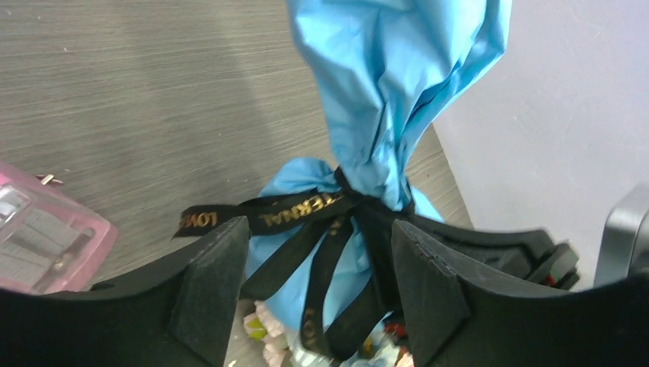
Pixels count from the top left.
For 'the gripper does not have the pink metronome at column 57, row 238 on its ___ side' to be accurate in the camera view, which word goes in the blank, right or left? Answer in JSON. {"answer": "right"}
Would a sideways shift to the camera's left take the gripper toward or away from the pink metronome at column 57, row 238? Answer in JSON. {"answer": "toward"}
